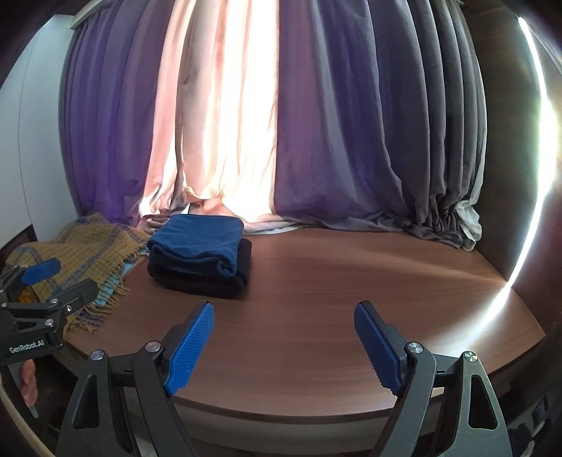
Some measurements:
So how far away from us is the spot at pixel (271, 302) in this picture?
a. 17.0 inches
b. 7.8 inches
a. 17.0 inches
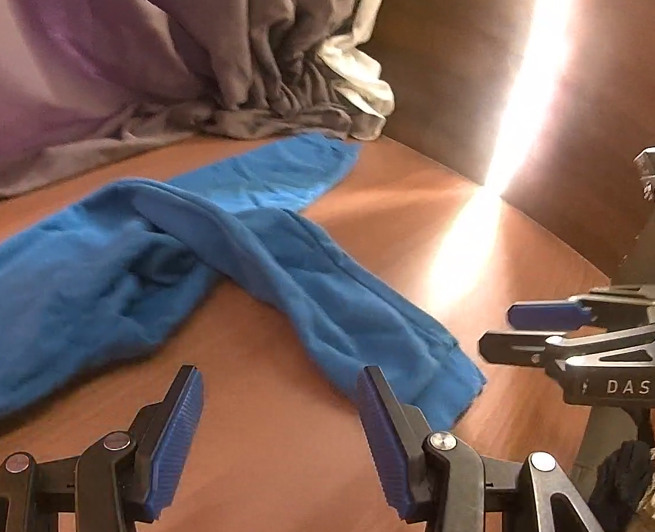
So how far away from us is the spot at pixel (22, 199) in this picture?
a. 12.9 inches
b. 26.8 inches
a. 12.9 inches
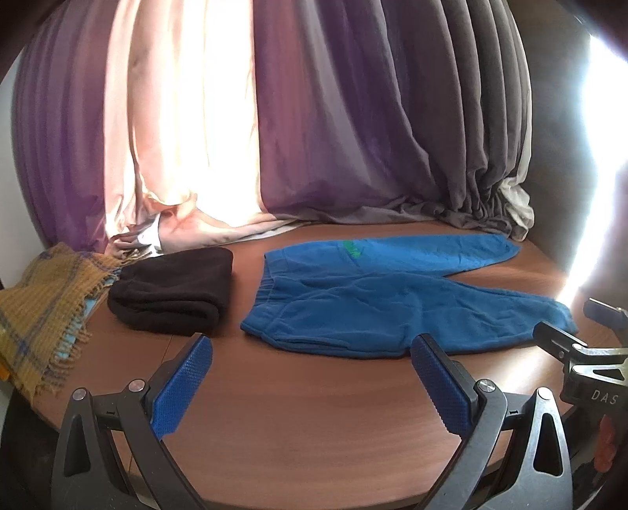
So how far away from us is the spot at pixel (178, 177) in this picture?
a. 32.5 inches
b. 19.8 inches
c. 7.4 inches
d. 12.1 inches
b. 19.8 inches
